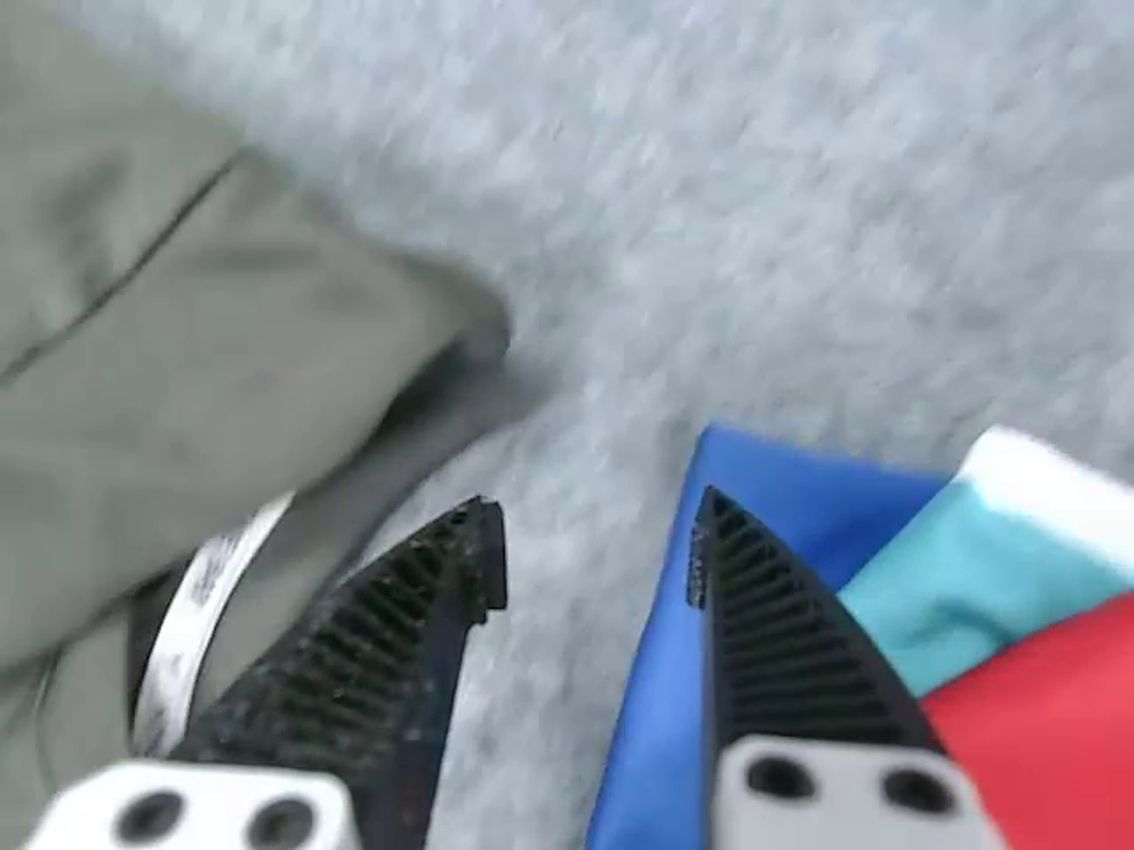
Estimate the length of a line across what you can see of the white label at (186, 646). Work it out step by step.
Actual size ≈ 5.1 cm
Edges: (140, 746), (243, 526)
Size in the image = √((243 - 140)² + (746 - 526)²) = 243 px
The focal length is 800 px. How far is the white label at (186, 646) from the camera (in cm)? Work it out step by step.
Distance = focal length · actual size / size in the image = 800 · 5.1 / 243 = 16.8 cm
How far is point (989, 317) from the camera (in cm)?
17.8
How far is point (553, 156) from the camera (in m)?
0.168
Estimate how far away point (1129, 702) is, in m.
0.130
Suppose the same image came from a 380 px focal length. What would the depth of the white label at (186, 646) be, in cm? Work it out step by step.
Distance = focal length · actual size / size in the image = 380 · 5.1 / 243 = 8.0 cm
